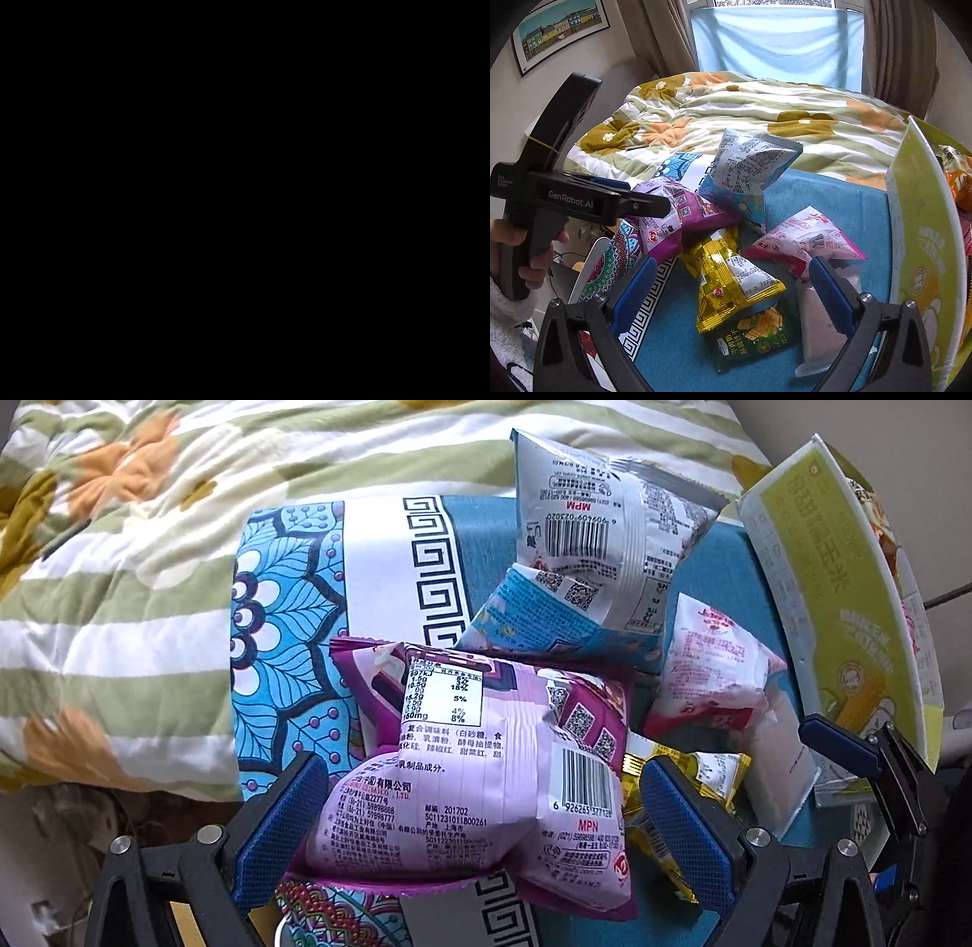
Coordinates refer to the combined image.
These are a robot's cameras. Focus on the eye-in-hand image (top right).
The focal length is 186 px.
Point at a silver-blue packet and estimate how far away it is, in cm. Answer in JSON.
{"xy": [745, 172], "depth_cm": 19.0}
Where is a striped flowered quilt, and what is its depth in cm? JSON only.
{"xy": [761, 105], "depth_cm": 70.9}
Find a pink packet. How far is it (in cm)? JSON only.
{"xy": [803, 238], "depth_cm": 15.3}
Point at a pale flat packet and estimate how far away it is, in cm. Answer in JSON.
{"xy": [818, 328], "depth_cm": 12.3}
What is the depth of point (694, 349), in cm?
15.3
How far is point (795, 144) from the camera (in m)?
0.183
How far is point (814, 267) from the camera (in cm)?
10.0
